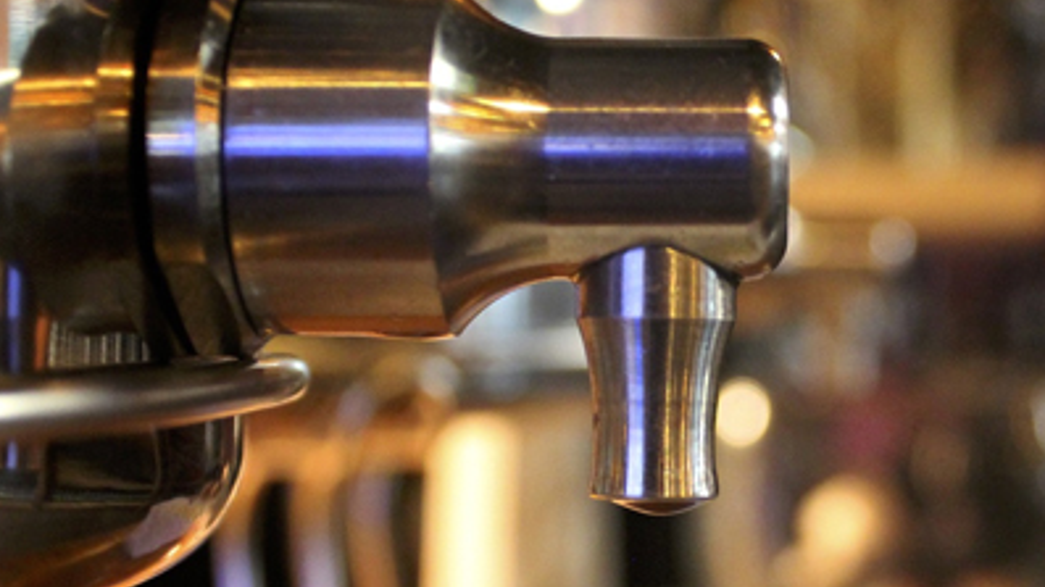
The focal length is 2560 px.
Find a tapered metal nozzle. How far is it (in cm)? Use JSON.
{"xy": [654, 375], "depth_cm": 31.9}
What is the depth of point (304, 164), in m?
0.310
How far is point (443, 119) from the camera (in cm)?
31.0
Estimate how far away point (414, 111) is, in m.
0.309
